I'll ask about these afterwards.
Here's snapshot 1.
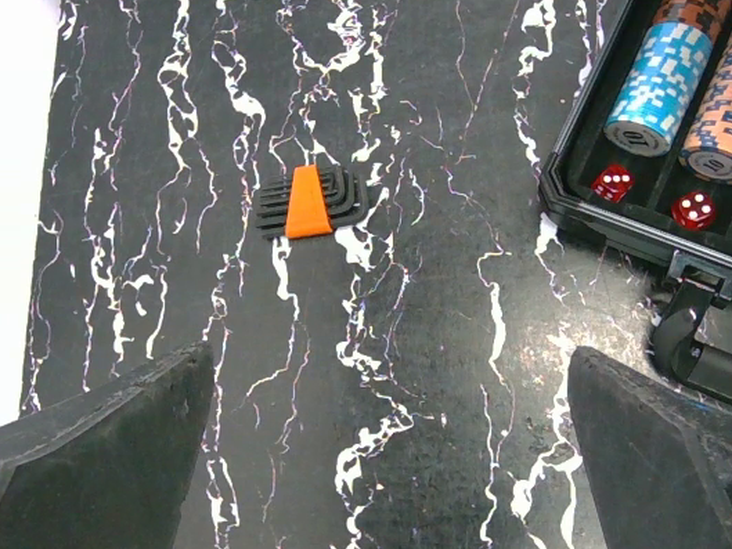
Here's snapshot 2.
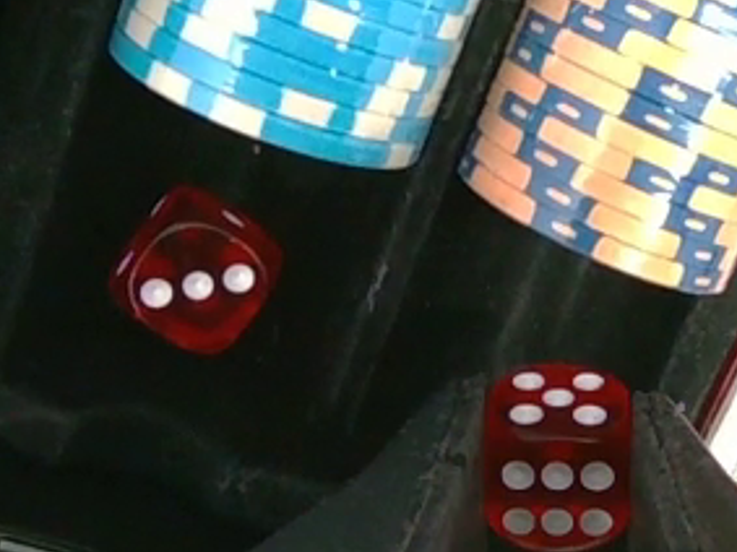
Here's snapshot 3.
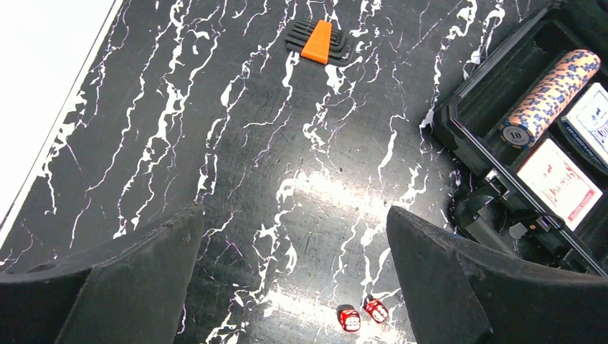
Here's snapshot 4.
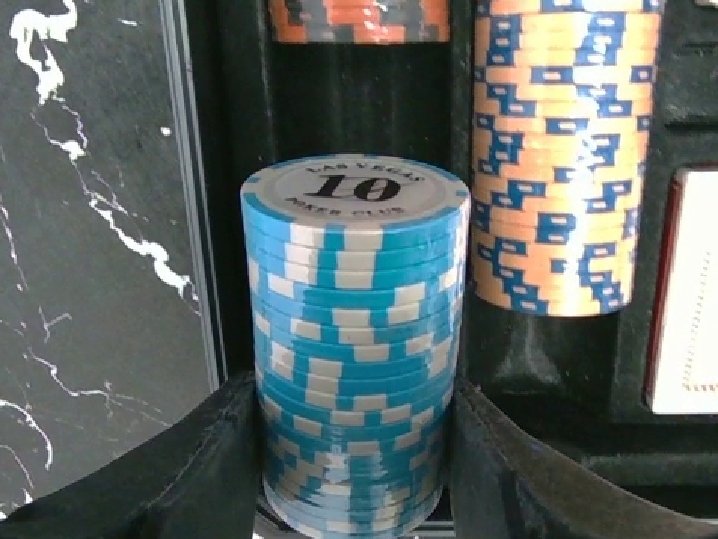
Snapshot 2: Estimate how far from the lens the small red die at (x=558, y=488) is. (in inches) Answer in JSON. {"value_in": 5.4}
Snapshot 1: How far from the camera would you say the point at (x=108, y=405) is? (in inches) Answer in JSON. {"value_in": 4.0}
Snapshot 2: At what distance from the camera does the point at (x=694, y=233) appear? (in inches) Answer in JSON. {"value_in": 5.2}
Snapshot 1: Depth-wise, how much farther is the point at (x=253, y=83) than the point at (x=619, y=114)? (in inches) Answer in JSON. {"value_in": 4.9}
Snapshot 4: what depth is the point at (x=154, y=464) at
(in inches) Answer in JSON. {"value_in": 3.5}
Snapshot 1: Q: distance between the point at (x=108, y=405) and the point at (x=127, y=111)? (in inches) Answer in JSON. {"value_in": 17.2}
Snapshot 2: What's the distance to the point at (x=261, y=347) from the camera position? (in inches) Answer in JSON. {"value_in": 6.6}
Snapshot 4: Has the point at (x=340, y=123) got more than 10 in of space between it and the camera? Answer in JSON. {"value": false}
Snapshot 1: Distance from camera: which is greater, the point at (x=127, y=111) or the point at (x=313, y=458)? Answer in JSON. {"value": "point at (x=127, y=111)"}
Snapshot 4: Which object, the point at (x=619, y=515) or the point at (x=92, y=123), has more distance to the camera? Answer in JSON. {"value": "point at (x=92, y=123)"}
